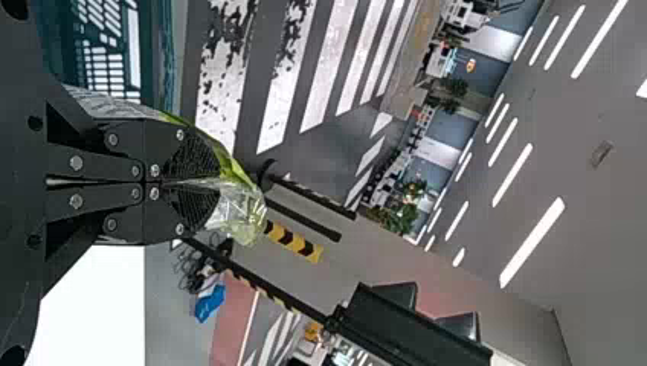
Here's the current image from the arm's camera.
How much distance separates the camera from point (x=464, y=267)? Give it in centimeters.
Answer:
about 598.0 cm
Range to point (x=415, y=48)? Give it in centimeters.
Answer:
about 647.6 cm
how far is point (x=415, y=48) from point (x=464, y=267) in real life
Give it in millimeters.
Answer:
about 4289 mm
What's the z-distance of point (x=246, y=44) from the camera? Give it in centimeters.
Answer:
about 194.0 cm
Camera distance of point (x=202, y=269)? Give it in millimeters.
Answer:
about 2575 mm
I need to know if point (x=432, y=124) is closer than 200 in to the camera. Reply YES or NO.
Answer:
NO
